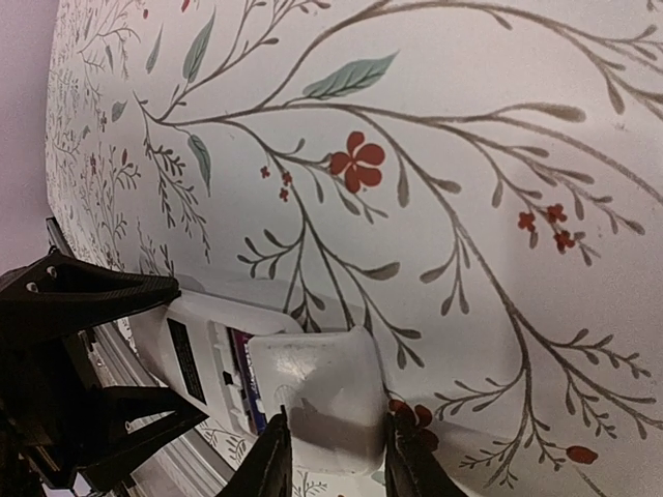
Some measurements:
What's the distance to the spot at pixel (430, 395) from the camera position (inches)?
approximately 3.3 inches
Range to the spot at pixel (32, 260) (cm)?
approximately 50.5 centimeters
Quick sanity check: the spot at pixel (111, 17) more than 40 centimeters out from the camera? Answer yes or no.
no
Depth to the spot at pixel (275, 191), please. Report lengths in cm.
approximately 10.5 centimeters
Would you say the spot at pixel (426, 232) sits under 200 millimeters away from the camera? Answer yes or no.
yes
